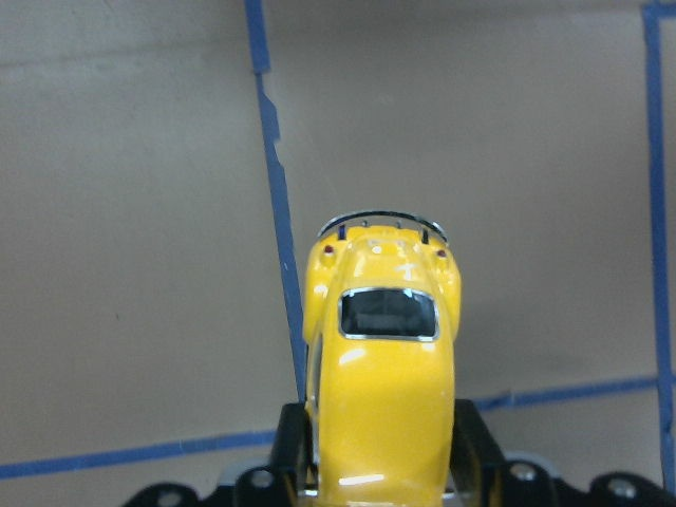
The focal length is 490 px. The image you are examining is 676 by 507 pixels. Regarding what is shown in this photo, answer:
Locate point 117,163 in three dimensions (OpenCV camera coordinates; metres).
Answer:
(-0.134, -0.055, 0.296)

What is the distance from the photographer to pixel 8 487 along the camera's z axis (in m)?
0.319

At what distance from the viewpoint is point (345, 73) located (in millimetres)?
295

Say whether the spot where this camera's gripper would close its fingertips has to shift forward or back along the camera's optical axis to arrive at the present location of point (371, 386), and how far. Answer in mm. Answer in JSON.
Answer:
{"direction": "back", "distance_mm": 23}

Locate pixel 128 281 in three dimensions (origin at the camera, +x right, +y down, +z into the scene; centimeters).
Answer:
(-13.2, 1.7, 30.5)

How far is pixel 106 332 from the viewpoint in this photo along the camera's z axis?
0.309m

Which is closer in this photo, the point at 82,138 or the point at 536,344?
the point at 82,138

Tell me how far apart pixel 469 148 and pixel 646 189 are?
0.385ft

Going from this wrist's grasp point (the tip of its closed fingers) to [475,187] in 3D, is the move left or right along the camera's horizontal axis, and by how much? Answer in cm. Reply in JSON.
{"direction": "right", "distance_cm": 7.3}

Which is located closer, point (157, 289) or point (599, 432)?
point (157, 289)

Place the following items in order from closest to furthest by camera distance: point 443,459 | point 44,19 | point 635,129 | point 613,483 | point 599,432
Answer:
1. point 613,483
2. point 443,459
3. point 44,19
4. point 635,129
5. point 599,432

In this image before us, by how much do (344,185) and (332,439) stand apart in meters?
0.190

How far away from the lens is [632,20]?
296 millimetres

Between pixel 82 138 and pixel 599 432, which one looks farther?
pixel 599 432

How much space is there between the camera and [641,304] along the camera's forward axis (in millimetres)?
319

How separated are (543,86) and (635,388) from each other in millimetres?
207

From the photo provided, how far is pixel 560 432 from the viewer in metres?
0.328

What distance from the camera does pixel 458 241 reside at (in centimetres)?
31.0

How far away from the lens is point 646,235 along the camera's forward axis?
31.3cm

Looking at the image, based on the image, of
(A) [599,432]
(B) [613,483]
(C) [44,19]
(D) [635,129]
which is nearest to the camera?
(B) [613,483]

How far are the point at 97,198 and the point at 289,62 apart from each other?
0.466 ft

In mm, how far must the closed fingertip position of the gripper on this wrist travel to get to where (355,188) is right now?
173

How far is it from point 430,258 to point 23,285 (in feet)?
0.880

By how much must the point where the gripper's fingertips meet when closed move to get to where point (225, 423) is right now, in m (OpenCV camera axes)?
(-0.086, 0.052, 0.159)

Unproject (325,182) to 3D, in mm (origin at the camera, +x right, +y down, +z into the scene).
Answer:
(-9, -44, 302)

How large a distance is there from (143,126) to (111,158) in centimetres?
2.8

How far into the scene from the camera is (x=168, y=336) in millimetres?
310
